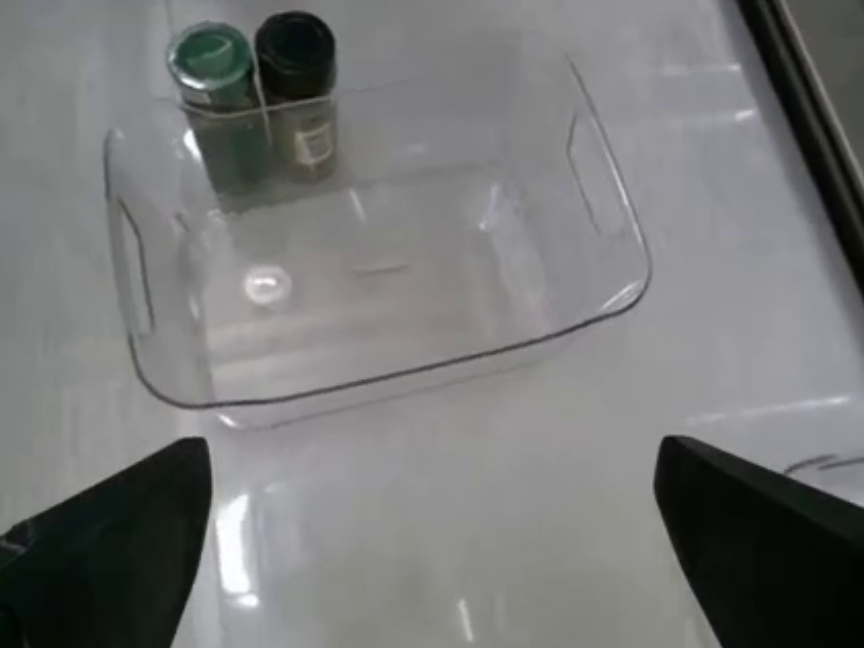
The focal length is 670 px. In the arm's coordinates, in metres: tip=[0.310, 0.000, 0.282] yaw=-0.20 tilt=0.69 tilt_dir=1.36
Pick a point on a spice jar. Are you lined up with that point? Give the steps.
Spice jar: at (296, 37)
Spot straight below the gripper: (397, 561)
Error right in the image ~ -0.059 m
Error up in the image ~ 0.266 m
Image right, in the arm's axes = (cos(yaw), sin(yaw)) = (cos(-0.20), sin(-0.20)) = (0.980, -0.199)
Image up, in the arm's axes = (-sin(yaw), cos(yaw)) = (0.199, 0.980)
Move = error right * image right + error up * image up = -0.059 * (0.980, -0.199) + 0.266 * (0.199, 0.980) = (-0.005, 0.272) m
Goal = tip + move = (0.310, 0.000) + (-0.005, 0.272) = (0.305, 0.272) m
Distance to move = sqrt((-0.005)**2 + 0.272**2) = 0.272 m
Lined up (within 0.02 m)? 0.272 >= 0.02, so no
